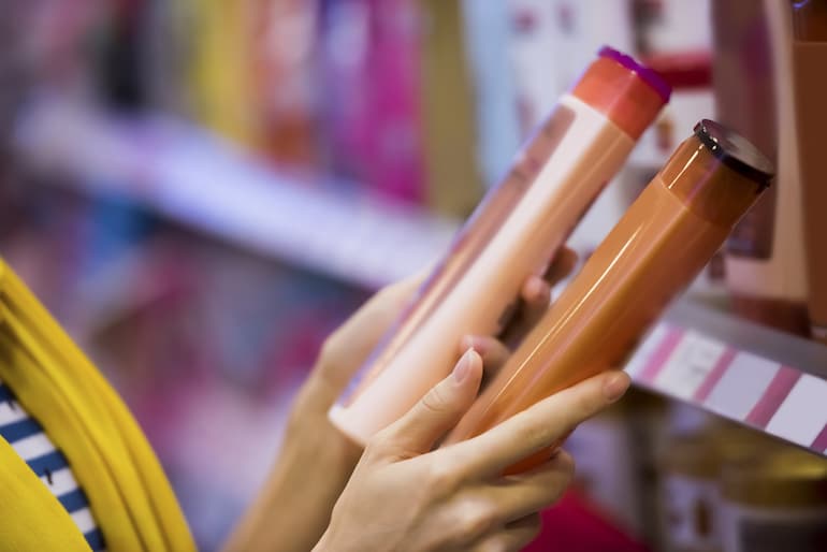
The width of the red bottle cap near (623, 90) is 4.1 cm.
Tip to tip, the dark brown bottle cap near (735, 151) measures about 4.0 cm.
The scene depth at the red bottle cap near (623, 90) is 80.8 cm.
